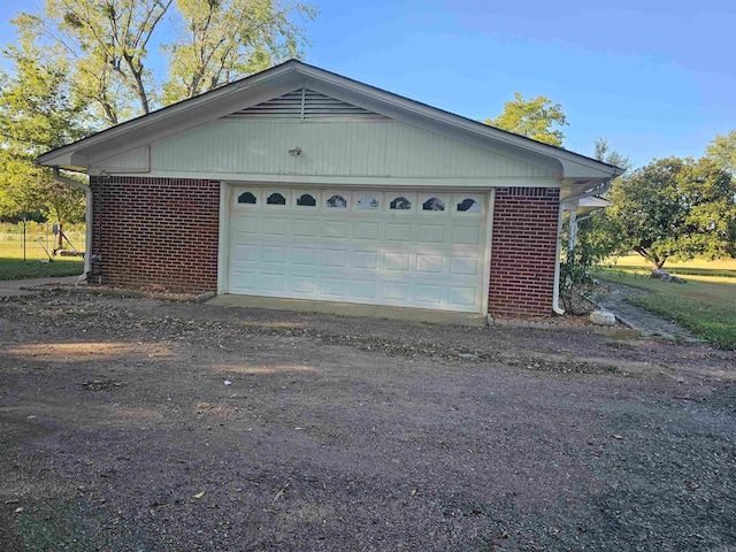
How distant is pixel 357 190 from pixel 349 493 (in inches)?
291

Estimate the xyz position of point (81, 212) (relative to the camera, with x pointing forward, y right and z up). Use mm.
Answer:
(21969, -12596, 2802)

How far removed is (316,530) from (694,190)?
29277mm

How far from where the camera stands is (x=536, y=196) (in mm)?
8695

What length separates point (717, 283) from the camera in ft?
69.0

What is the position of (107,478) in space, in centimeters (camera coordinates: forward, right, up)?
(291, -152, -118)

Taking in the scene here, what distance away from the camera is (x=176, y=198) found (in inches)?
393

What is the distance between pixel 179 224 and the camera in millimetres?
10000

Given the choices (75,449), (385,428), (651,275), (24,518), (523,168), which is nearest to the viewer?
(24,518)

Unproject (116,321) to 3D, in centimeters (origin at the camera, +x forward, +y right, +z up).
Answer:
(751, -377, -68)

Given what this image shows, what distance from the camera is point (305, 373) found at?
5.33m

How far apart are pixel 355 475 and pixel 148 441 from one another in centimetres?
149

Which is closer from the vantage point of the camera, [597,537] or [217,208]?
[597,537]

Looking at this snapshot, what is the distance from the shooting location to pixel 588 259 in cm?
902

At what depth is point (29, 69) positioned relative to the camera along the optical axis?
19516 millimetres

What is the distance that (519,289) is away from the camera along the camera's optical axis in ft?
29.2

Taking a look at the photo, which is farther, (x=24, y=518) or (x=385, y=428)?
(x=385, y=428)

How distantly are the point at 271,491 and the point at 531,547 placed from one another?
1415 mm

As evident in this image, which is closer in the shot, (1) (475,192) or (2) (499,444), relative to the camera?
(2) (499,444)

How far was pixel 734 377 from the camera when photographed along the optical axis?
19.0 ft

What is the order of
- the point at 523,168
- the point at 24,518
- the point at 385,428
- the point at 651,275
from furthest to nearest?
the point at 651,275 > the point at 523,168 > the point at 385,428 > the point at 24,518

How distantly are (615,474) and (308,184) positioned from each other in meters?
7.58

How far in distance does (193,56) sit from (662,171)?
79.5ft
